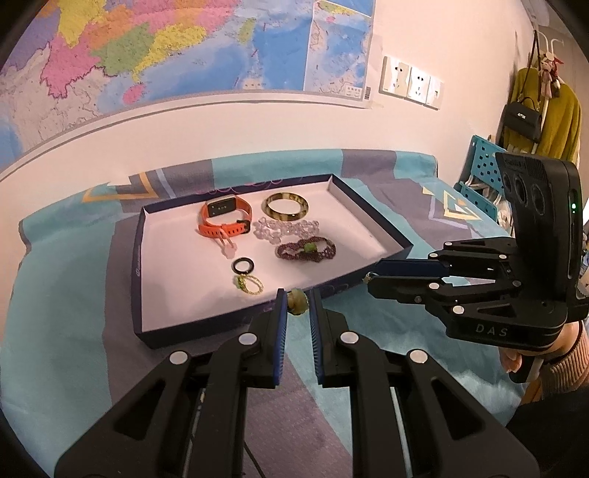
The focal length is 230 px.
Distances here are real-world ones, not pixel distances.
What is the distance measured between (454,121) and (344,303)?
722 mm

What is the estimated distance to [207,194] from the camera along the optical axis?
285 mm

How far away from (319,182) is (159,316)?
298mm

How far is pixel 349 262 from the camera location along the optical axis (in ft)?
0.841

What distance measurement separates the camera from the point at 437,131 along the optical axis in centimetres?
52.9

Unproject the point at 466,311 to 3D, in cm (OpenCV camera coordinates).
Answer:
(9.3, 4.0, 9.3)

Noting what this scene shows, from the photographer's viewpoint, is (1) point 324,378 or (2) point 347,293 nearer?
(1) point 324,378

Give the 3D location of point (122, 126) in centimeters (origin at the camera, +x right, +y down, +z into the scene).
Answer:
(-26.3, -16.8, 23.5)

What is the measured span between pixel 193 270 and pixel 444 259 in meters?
0.237

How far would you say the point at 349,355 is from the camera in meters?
0.072

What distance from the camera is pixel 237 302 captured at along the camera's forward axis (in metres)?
0.201

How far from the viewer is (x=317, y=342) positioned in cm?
8.0

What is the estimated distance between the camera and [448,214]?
0.371 metres

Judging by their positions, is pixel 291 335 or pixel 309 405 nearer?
pixel 309 405

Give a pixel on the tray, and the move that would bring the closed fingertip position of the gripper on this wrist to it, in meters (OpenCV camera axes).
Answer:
(368, 217), offset (0.101, -0.063, 0.176)

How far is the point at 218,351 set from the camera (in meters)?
0.071

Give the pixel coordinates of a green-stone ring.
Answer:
(296,301)

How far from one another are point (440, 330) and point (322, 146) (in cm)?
37.4

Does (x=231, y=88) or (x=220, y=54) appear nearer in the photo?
(x=220, y=54)
